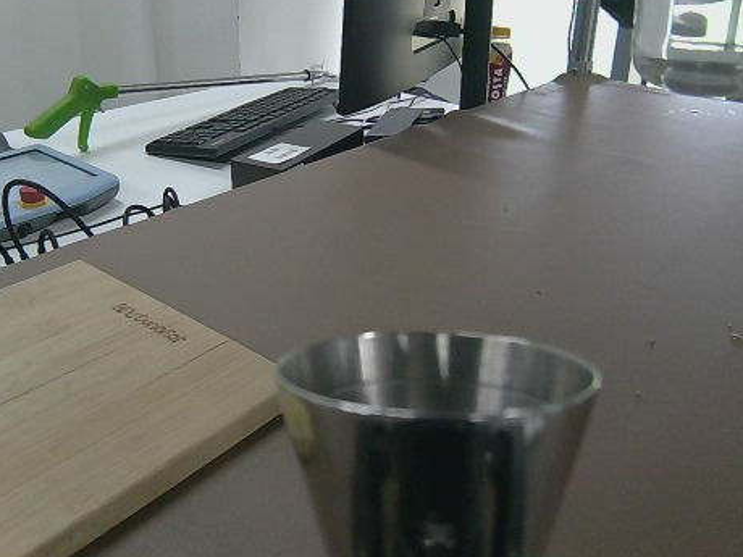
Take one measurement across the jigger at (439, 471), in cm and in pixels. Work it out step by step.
True size ≈ 5.2 cm
Edges: (304, 471), (569, 471)
Size in pixels = 569 − 304 = 265 px
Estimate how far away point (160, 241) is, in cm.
66.4
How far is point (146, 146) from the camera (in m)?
1.210
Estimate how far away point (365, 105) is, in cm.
98.0
